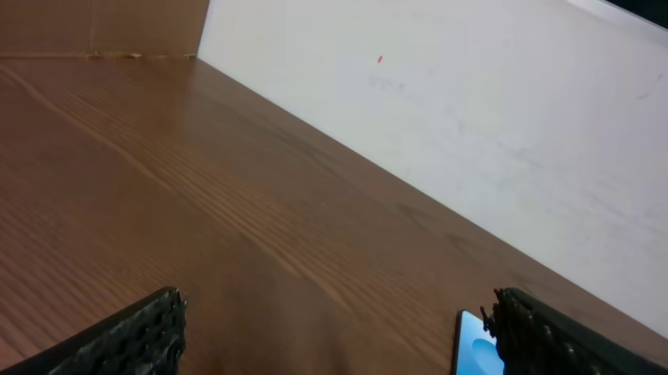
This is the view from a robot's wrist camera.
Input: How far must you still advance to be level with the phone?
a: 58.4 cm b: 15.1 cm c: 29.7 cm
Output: b
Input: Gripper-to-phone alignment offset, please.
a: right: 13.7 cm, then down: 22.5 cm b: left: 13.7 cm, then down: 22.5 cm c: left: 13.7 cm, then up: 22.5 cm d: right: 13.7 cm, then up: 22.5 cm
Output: a
